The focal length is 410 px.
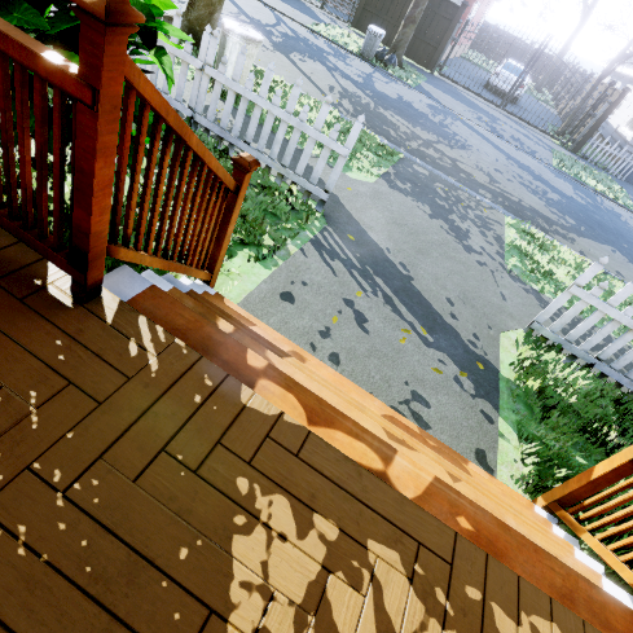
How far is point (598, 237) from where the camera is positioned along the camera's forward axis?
377 inches

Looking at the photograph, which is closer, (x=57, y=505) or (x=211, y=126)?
(x=57, y=505)

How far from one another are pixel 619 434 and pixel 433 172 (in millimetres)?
5817

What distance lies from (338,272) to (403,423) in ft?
6.11

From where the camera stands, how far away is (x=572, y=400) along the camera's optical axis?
4121mm

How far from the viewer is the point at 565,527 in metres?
3.07

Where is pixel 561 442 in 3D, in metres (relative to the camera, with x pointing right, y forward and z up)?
(2.01, 3.52, -1.02)

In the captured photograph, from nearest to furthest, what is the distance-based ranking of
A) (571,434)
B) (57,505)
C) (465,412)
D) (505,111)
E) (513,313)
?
(57,505) → (465,412) → (571,434) → (513,313) → (505,111)

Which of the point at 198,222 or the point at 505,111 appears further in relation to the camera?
the point at 505,111

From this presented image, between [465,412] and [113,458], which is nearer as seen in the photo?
[113,458]

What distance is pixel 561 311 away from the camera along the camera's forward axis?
5734mm

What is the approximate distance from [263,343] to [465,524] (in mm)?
1362

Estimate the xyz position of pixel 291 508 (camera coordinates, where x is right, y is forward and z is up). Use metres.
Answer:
(-0.09, 1.57, -0.69)

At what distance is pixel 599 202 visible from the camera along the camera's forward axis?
1235 cm

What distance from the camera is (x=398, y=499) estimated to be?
5.80 feet

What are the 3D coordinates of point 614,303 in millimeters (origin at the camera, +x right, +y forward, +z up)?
(3019, 4248, 146)

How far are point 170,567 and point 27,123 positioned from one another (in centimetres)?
155

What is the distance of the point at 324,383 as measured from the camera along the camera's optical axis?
8.13ft

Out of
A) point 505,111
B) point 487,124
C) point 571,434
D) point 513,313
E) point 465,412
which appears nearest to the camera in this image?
point 465,412

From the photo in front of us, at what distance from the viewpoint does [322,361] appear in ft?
10.5

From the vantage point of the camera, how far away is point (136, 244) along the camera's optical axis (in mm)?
1929

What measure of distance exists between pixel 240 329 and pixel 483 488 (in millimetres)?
1662

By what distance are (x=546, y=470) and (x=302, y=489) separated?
264 cm
